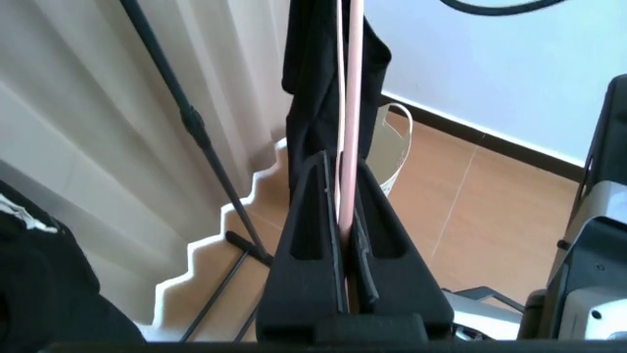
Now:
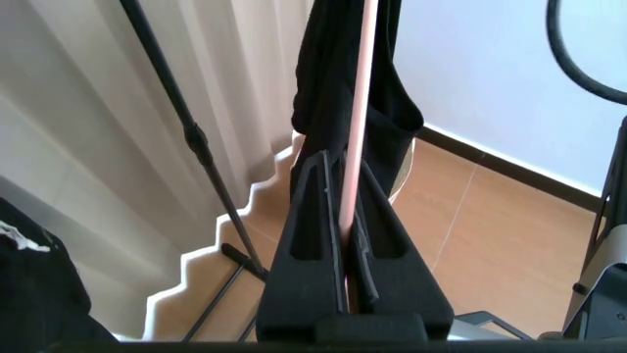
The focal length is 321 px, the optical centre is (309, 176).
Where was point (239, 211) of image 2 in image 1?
[242, 200]
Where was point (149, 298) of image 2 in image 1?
[157, 286]
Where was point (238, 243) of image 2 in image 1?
[242, 231]
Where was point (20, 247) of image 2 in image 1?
[28, 227]
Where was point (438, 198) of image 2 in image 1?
[439, 180]
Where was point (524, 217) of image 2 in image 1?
[526, 196]
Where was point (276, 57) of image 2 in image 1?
[272, 44]
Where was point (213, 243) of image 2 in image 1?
[218, 232]
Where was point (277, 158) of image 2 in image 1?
[278, 146]
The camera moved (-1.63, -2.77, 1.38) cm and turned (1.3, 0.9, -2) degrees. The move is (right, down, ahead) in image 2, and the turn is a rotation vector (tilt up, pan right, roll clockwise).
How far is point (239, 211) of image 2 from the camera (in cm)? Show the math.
Match in image 1: (242, 200)
Lens distortion: small
Corrected for the turn = (242, 200) rotated by (-1.3, -0.9, 2) degrees = (236, 205)
Disparity in y = 205 - 211 = -6 px, too small to triangulate
Depth ≈ 139.7 cm
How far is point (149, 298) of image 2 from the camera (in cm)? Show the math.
Match in image 1: (157, 286)
Lens distortion: small
Corrected for the turn = (157, 286) rotated by (-1.3, -0.9, 2) degrees = (146, 290)
Disparity in y = 290 - 298 = -8 px, too small to triangulate
Depth ≈ 115.2 cm
